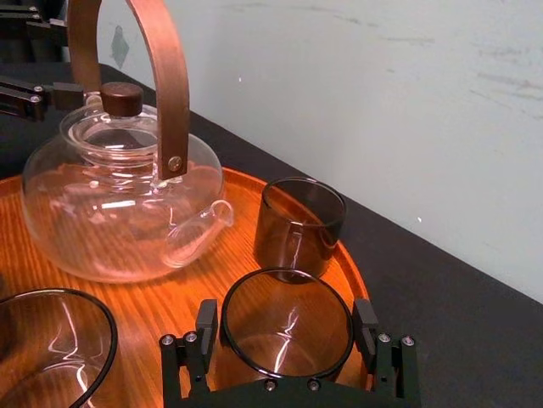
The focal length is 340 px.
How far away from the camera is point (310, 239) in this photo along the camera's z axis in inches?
9.52

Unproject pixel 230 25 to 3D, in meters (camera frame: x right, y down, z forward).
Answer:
(-0.059, -0.251, 0.453)

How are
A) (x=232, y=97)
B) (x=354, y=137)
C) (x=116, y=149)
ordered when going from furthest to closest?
(x=232, y=97) → (x=354, y=137) → (x=116, y=149)

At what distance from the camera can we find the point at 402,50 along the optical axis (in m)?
0.32

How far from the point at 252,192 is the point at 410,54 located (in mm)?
203

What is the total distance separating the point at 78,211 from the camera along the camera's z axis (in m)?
0.20

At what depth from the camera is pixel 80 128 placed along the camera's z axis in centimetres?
21.7

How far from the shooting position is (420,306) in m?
0.27

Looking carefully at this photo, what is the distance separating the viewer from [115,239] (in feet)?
0.68

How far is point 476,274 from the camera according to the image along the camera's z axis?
314 mm

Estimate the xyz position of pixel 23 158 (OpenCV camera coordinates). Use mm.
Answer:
(-271, -55, 359)

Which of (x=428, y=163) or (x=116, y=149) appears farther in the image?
(x=428, y=163)

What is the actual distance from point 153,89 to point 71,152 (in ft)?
1.51

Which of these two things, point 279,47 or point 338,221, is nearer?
point 338,221

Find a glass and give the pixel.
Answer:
(287,339)

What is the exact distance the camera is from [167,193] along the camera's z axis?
212 millimetres

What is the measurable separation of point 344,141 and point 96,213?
0.28 meters

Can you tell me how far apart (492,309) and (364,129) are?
0.692ft
